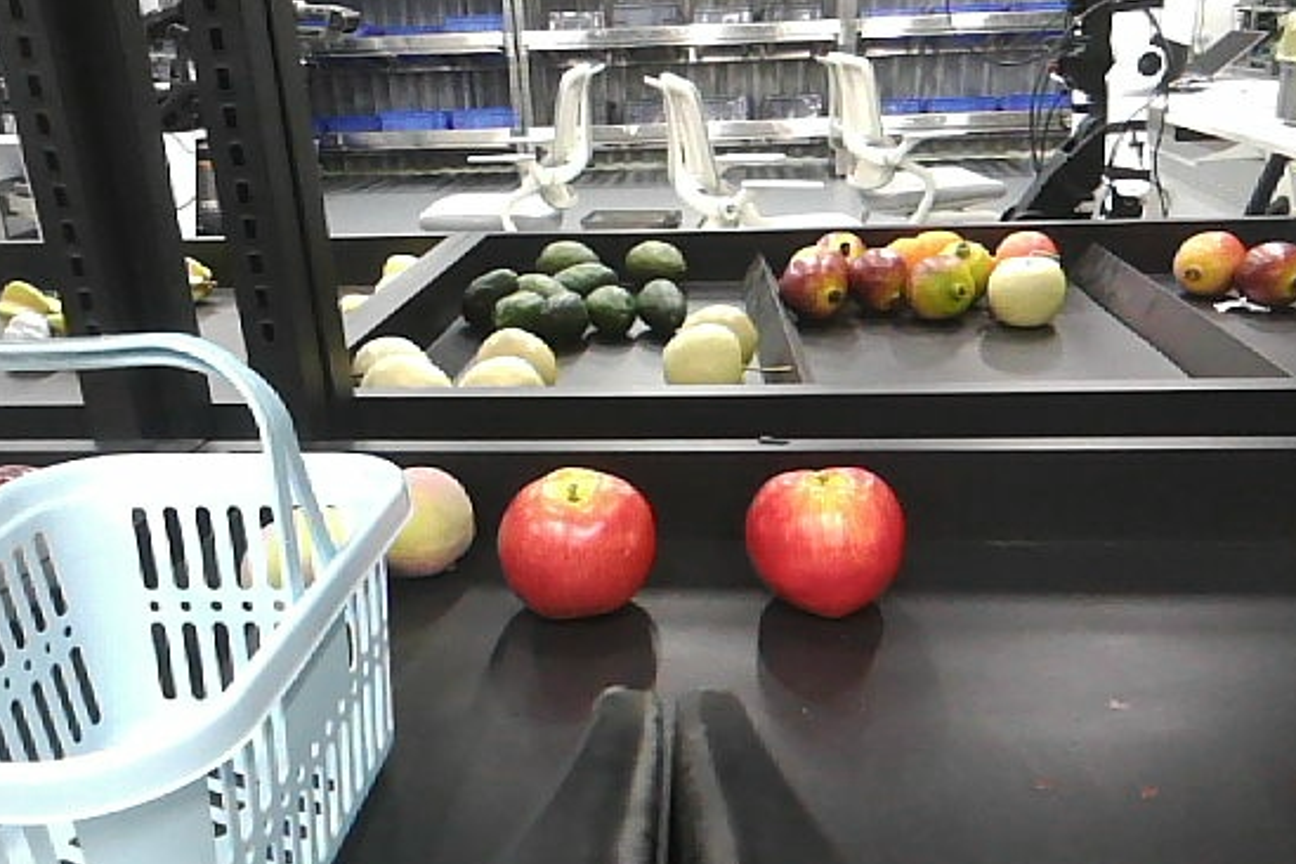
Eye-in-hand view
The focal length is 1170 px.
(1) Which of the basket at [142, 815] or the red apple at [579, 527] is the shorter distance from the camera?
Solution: basket
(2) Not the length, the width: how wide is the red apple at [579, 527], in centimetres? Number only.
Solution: 9.5
